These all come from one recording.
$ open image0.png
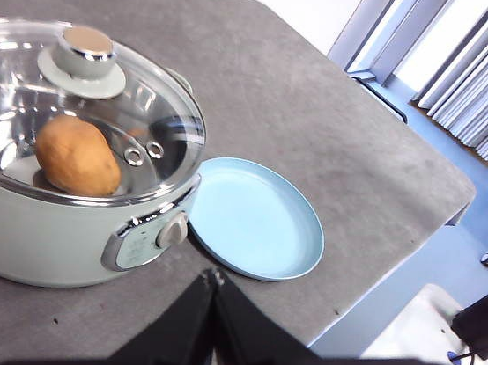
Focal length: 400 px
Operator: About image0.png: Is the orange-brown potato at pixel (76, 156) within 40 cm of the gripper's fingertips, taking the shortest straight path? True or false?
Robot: true
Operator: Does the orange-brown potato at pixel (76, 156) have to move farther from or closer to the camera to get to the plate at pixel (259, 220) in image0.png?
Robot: farther
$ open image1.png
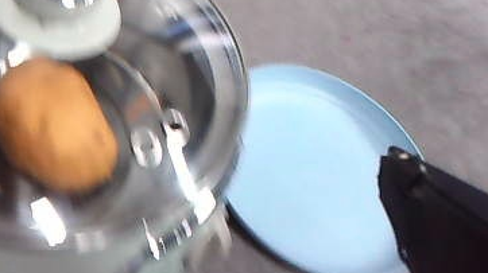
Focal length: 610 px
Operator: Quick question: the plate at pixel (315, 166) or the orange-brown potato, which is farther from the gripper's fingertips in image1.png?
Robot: the plate
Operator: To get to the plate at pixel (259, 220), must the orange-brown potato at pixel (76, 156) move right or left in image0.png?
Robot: right
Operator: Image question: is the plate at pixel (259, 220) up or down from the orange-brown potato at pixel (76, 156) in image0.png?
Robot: down
